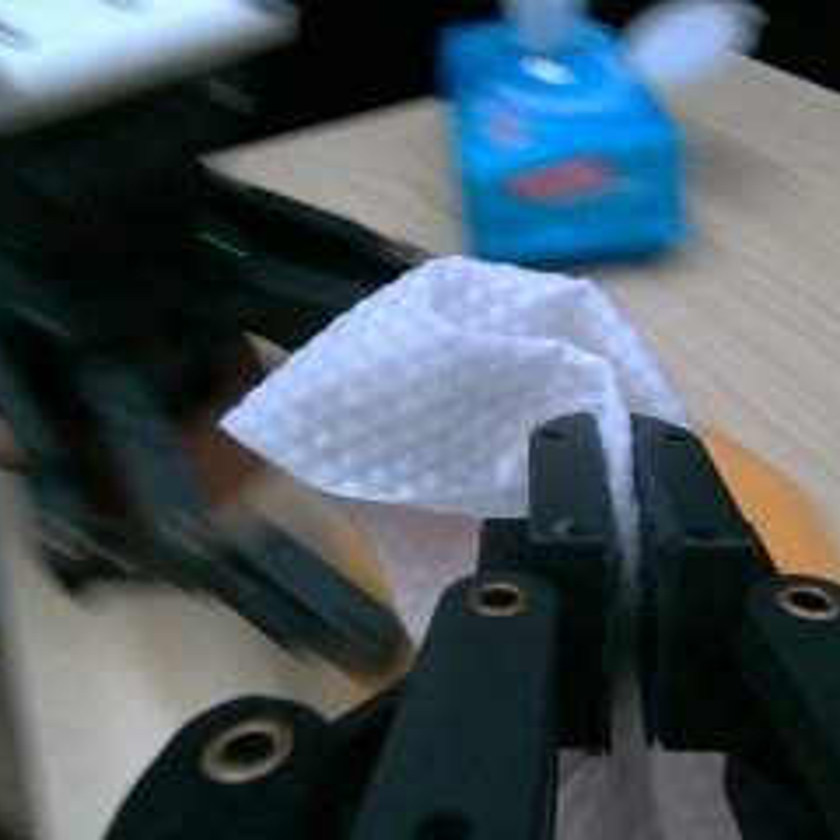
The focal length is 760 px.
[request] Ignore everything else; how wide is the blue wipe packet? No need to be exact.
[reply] 109 mm
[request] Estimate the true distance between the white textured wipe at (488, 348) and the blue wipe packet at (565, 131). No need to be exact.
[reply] 301 mm
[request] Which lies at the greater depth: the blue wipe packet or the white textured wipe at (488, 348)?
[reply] the blue wipe packet
